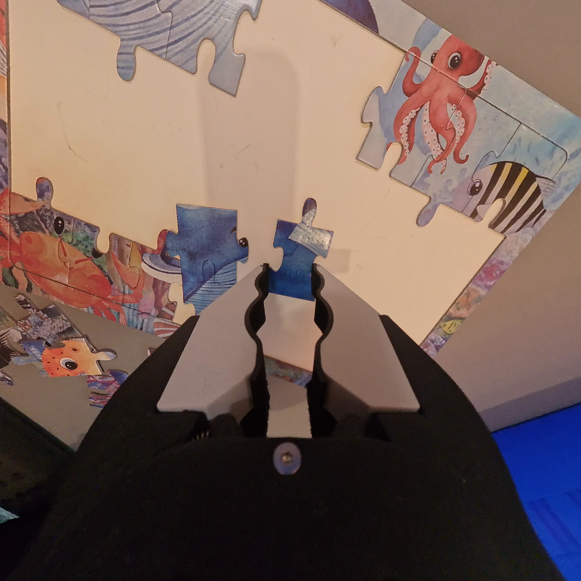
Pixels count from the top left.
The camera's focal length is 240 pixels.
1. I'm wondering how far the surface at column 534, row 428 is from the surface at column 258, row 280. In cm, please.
About 25.6 centimeters
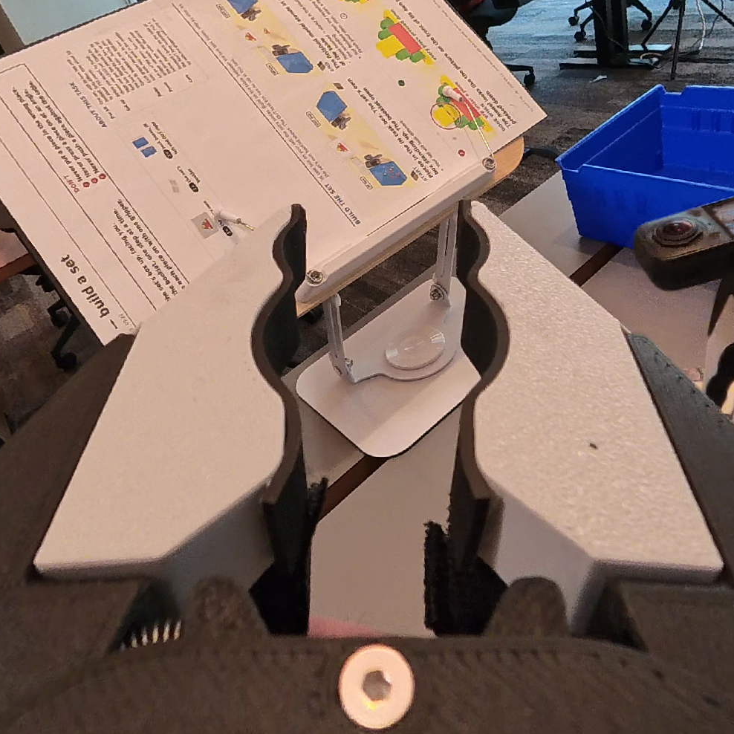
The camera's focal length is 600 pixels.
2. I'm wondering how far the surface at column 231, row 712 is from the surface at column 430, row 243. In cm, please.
About 226.7 centimeters
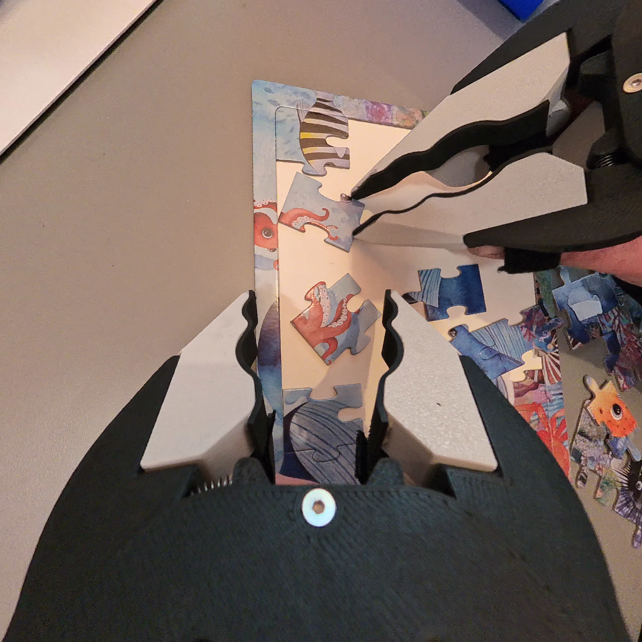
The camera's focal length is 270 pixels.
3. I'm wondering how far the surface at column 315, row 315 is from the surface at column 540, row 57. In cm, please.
About 14.4 centimeters
